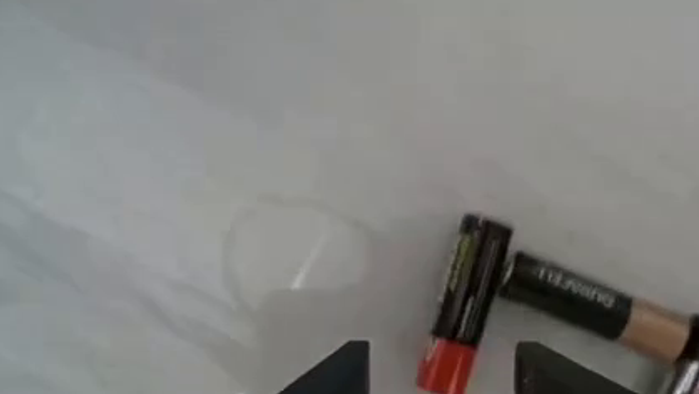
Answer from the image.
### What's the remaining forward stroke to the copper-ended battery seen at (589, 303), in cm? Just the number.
3.3

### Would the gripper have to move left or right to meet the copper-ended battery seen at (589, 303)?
right

